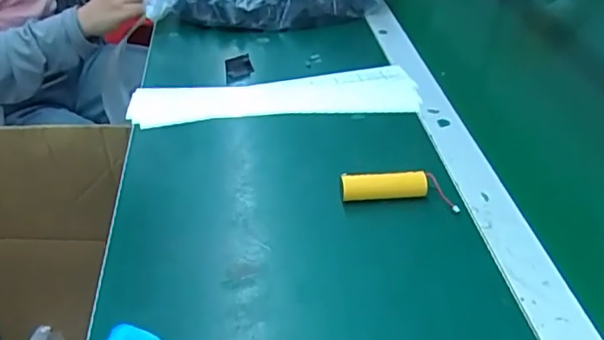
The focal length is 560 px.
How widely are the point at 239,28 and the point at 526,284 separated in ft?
1.653

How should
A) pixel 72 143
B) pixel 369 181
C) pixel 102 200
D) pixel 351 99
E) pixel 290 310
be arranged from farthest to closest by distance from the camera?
pixel 102 200 → pixel 72 143 → pixel 351 99 → pixel 369 181 → pixel 290 310

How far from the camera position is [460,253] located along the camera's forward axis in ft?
1.408

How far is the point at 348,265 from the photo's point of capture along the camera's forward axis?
0.418m

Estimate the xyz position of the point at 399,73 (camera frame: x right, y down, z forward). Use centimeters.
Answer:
(11.5, -11.4, 66.4)

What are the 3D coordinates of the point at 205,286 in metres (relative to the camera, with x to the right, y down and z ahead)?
(-0.071, 0.086, 0.405)

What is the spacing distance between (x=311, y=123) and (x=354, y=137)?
0.163 ft

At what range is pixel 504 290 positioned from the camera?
1.335ft

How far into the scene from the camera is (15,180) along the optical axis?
788mm

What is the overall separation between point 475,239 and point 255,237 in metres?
0.173

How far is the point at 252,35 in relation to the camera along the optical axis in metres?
0.753

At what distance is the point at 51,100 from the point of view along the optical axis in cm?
92.5

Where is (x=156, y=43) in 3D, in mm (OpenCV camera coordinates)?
(-198, -171, 739)

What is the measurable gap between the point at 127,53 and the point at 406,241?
2.321 ft

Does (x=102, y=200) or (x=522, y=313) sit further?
(x=102, y=200)

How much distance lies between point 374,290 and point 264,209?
125 mm

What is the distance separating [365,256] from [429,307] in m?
0.062

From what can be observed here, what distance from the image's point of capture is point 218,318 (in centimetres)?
38.1

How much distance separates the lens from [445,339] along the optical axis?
0.361m

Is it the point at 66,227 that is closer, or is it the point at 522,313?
the point at 522,313

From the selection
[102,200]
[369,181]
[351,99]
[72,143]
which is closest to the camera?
[369,181]

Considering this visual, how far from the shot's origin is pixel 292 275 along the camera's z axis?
414 millimetres

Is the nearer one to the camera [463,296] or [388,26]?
[463,296]
